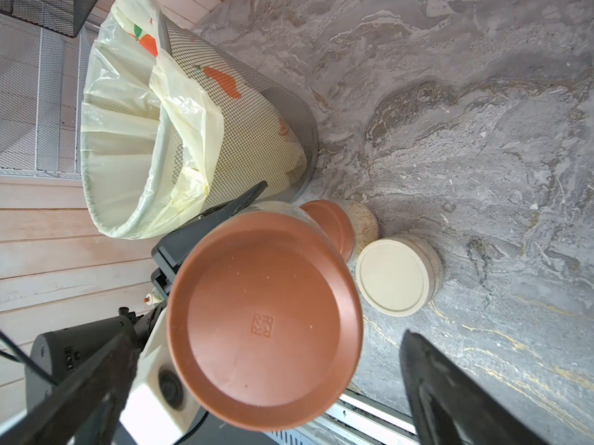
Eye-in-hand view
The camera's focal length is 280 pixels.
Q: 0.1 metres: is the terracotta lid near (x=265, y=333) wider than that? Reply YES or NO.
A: NO
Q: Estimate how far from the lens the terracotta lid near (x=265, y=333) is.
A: 0.110 metres
